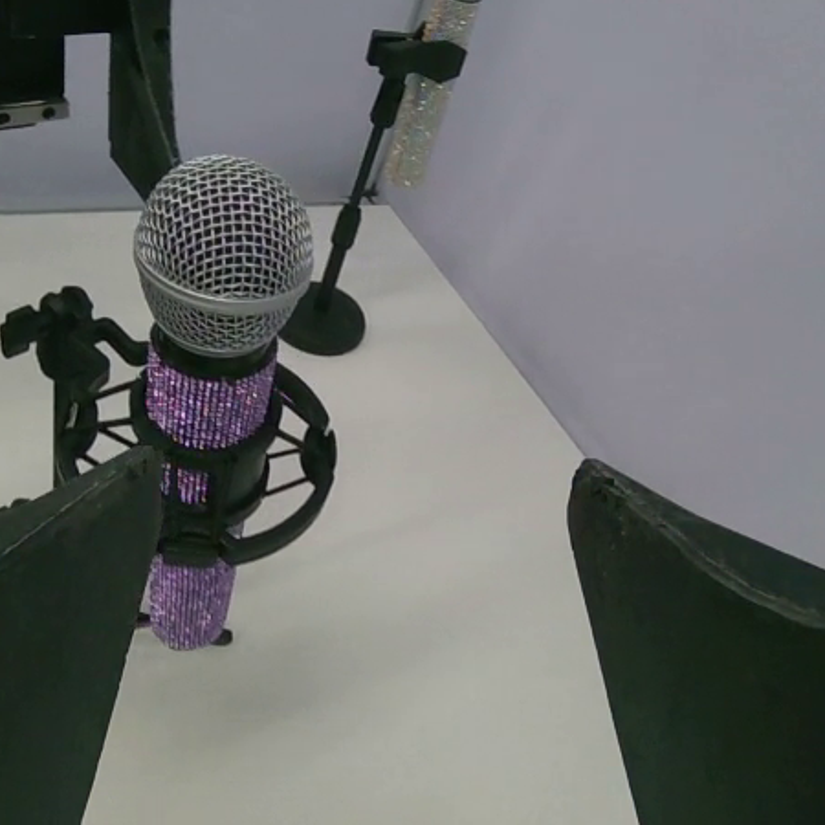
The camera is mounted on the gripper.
Quick one: is the purple glitter microphone leftward of the tool tip? Answer yes or no. Yes.
Tell me how far into the scene the purple glitter microphone sits, measured from the camera. [cm] No need to be exact. Answer in a sentence. The depth is 19 cm.
